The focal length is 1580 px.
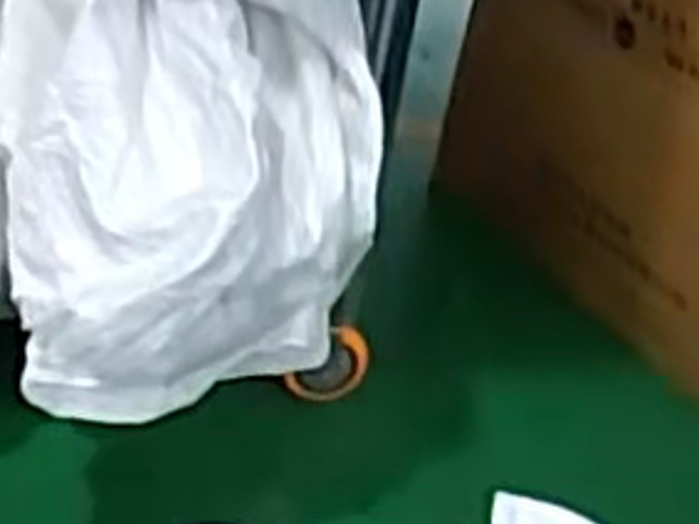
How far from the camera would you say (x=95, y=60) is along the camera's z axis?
143.3cm

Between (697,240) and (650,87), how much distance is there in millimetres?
189

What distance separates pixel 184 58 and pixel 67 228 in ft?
0.64

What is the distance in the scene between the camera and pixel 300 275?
1538 millimetres

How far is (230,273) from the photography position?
144.8 cm

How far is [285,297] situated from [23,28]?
0.36 m

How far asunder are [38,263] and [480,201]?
0.81 meters

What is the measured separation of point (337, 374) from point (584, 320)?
383mm

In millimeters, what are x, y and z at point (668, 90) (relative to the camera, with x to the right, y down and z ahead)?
(373, -203, 1898)

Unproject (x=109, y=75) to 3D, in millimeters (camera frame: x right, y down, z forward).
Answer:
(-220, -171, 1433)

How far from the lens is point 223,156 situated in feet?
4.73

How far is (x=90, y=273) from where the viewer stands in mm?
1462

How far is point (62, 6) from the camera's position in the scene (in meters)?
1.47

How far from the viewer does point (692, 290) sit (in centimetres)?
192.2

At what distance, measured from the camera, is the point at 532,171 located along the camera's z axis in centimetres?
208.2

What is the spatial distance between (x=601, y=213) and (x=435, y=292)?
266mm

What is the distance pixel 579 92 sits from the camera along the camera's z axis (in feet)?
6.57

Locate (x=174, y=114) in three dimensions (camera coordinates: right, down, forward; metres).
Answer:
(-0.163, -0.137, 1.460)
